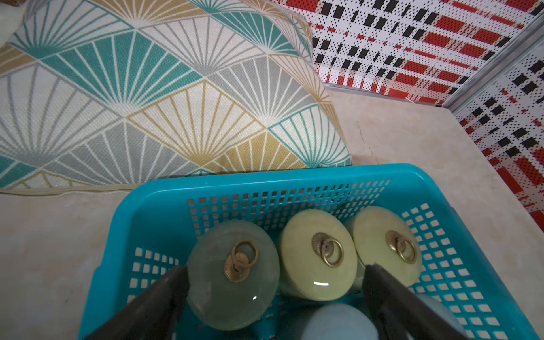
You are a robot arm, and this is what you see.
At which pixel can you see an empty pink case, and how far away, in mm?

I can't see the empty pink case here.

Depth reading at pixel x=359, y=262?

Somewhere near 193 mm.

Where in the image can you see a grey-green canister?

x=232, y=273

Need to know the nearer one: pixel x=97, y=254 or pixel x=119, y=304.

pixel x=119, y=304

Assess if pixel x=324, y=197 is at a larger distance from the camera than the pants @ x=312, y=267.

I don't see any pants in this image.

